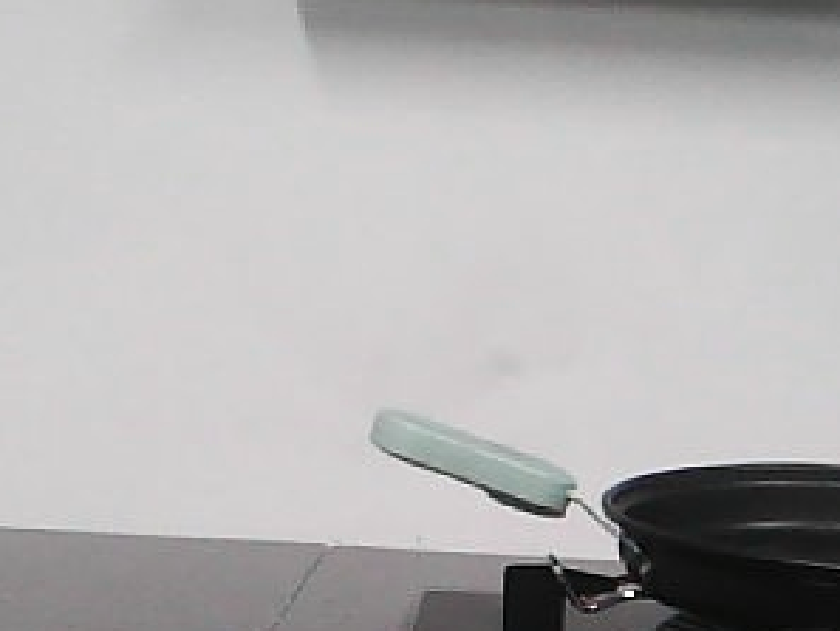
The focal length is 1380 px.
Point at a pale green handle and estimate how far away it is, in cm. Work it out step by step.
Pixel: (510, 473)
Endpoints: (374, 421), (571, 500)
Size in the image = √((571 - 374)² + (500 - 421)²) = 212 px
Actual size ≈ 6.3 cm
Depth = focal length × actual size / size in the image = 1380 × 6.3 / 212 = 41.0 cm
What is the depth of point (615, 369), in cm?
72.8
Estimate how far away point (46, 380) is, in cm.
73.2
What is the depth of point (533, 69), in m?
0.69
